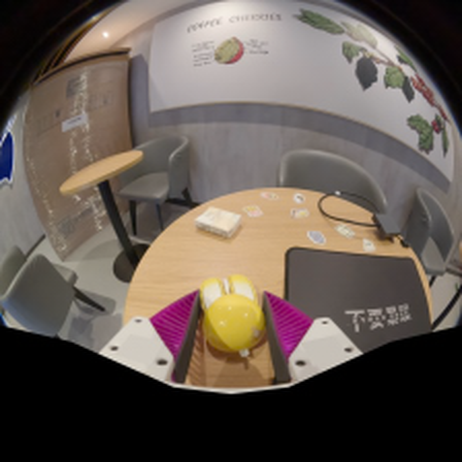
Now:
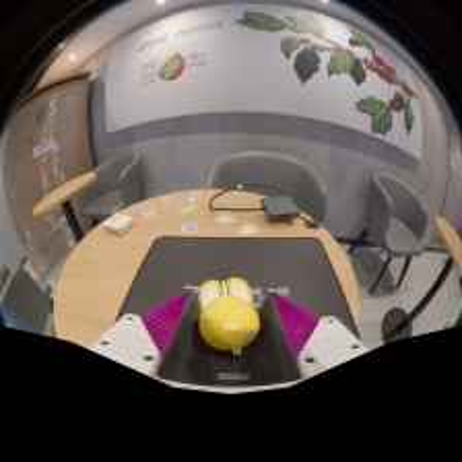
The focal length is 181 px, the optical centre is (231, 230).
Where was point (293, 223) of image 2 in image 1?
[394, 242]
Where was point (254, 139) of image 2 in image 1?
[315, 137]
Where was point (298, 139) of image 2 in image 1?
[356, 144]
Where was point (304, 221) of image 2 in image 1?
[399, 240]
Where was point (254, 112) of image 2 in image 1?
[317, 110]
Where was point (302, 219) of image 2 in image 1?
[397, 238]
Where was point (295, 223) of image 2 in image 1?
[395, 242]
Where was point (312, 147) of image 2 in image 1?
[368, 154]
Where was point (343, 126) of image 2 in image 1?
[396, 139]
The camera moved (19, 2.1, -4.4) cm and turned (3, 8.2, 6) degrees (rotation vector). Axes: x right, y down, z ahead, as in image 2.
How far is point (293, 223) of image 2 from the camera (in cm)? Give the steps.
Same point in image 1: (394, 242)
Lens distortion: too large to triangulate
Depth ≈ 36.1 cm
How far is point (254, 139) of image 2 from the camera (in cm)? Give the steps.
Same point in image 1: (315, 137)
Lens distortion: too large to triangulate
Depth ≈ 116.8 cm
